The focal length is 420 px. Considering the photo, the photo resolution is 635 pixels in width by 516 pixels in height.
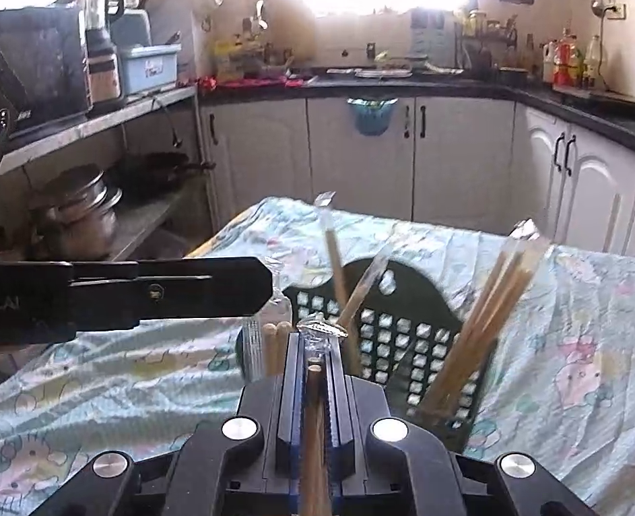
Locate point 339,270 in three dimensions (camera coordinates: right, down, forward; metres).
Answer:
(0.016, 0.009, 0.307)

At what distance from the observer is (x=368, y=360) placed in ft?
1.103

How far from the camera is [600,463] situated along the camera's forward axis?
266 millimetres

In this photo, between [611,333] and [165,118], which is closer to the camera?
[611,333]

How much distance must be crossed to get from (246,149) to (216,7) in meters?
0.795

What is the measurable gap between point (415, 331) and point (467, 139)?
1.414 metres

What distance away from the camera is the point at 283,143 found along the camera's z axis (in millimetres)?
1578

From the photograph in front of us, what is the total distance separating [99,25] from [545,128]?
4.655ft

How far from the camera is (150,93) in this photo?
4.135 feet

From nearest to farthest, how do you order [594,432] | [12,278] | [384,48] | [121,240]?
[12,278], [594,432], [121,240], [384,48]

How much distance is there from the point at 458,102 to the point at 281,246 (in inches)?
44.79

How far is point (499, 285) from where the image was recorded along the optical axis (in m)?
0.254

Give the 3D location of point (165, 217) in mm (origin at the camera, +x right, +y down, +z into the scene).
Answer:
(-490, -130, 1267)

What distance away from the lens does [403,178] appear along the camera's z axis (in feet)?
5.289

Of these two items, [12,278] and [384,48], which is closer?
[12,278]

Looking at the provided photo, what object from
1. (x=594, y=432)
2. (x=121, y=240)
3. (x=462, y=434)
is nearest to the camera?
(x=462, y=434)

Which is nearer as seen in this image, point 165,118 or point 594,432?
point 594,432

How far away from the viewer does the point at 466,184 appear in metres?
1.602

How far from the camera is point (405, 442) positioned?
76 mm

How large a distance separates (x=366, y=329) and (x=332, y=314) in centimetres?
3.1

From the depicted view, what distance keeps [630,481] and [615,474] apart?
0.061 feet

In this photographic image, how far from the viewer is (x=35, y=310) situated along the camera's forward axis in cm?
7.4

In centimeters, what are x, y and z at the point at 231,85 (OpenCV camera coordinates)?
(-33.2, -66.8, 148.9)
